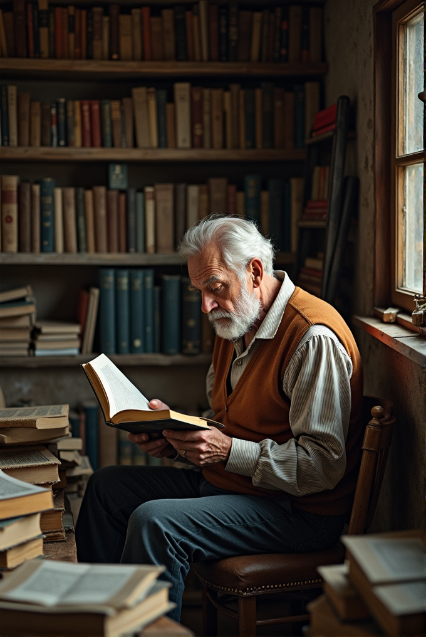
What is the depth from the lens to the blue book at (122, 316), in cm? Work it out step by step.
Edges: (122, 269), (123, 354)
Actual size across the line of sight ≈ 39.4 cm
Apparent size = sqrt((123 - 122)^2 + (354 - 269)^2) = 85 px
Focal length ≈ 620 px
Distance from the camera = focal length * actual size / apparent size = 620 * 39.4 / 85 = 287.4 cm
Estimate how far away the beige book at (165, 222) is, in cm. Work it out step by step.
Edges: (164, 183), (165, 252)
Actual size across the line of sight ≈ 32.2 cm
Apparent size = sqrt((165 - 164)^2 + (252 - 183)^2) = 69 px
Distance from the camera = focal length * actual size / apparent size = 620 * 32.2 / 69 = 289.3 cm
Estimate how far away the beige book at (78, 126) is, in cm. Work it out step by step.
Edges: (77, 100), (78, 147)
Actual size across the line of sight ≈ 21.4 cm
Apparent size = sqrt((78 - 77)^2 + (147 - 100)^2) = 47 px
Distance from the camera = focal length * actual size / apparent size = 620 * 21.4 / 47 = 282.3 cm
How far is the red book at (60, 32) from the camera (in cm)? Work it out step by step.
Edges: (59, 6), (59, 58)
Actual size across the line of sight ≈ 23.1 cm
Apparent size = 58 - 6 = 52 px
Distance from the camera = focal length * actual size / apparent size = 620 * 23.1 / 52 = 275.4 cm
